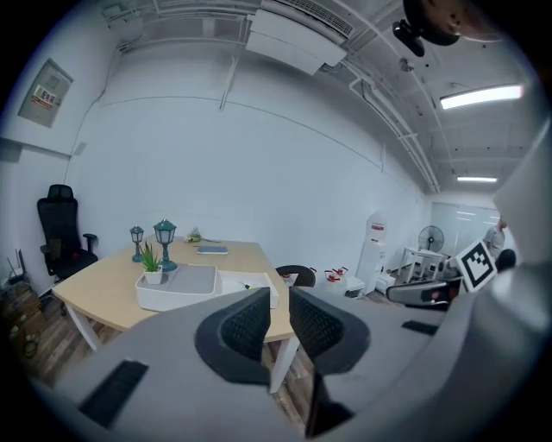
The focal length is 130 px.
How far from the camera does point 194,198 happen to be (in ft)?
3.428

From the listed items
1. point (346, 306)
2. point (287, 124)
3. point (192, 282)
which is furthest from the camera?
point (287, 124)

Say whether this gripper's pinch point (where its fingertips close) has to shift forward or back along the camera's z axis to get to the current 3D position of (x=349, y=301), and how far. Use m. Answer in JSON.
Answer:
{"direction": "back", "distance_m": 0.044}

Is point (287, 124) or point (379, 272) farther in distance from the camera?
point (379, 272)

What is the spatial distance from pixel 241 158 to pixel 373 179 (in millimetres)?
2108

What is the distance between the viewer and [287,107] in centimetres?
123.6

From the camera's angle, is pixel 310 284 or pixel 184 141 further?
pixel 184 141

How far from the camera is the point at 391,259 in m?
2.389

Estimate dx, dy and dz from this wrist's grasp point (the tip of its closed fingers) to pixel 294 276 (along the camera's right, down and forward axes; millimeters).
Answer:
(151, 484, 1076)

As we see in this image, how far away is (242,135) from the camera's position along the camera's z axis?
1121mm

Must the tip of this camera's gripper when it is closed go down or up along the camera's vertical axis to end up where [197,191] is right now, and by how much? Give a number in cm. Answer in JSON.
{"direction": "up", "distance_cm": 32.1}

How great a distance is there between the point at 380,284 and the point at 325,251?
4.319 ft

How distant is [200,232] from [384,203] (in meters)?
2.909

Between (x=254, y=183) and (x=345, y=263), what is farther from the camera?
(x=345, y=263)

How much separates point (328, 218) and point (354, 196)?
1.933 feet

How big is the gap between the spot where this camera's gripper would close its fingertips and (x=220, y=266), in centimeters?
68.8

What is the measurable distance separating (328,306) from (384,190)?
2.831 metres

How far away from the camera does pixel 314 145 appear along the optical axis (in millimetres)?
1402

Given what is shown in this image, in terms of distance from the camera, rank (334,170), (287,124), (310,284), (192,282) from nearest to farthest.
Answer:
(192,282)
(310,284)
(287,124)
(334,170)

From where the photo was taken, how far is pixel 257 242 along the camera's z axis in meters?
1.290

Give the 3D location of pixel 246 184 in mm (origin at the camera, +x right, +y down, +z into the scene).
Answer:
(-302, -349, 1191)

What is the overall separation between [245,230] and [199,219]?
0.441 m

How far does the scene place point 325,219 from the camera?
5.104 ft

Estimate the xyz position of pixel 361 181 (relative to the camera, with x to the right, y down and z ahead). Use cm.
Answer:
(128.4, -60.1, 174.5)

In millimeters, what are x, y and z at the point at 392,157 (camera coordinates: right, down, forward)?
(2474, -1367, 2086)

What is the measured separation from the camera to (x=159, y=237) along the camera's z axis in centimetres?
35.8

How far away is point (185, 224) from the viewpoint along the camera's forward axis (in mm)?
1041
